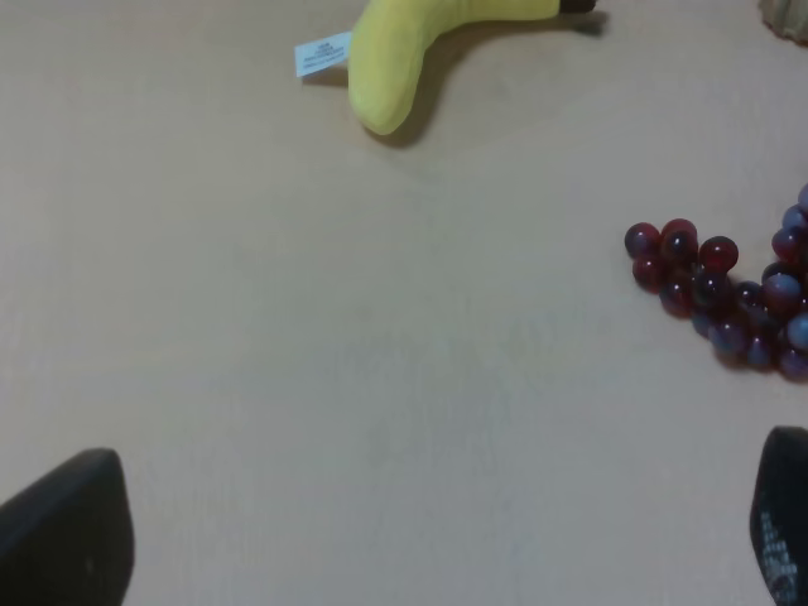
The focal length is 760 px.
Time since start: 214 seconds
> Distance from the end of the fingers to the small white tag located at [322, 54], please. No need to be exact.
About 405 millimetres.
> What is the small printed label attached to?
It is attached to the yellow plush banana.
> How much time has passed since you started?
214 seconds.
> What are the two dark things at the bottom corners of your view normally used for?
They are gripper fingers, used for grasping and holding objects.
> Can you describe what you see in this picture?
A yellow toy banana with a white tag and a bunch of dark red grapes lie on a pale flat surface, with dark gripper fingers at the lower corners and part of a brownish object at the top right.
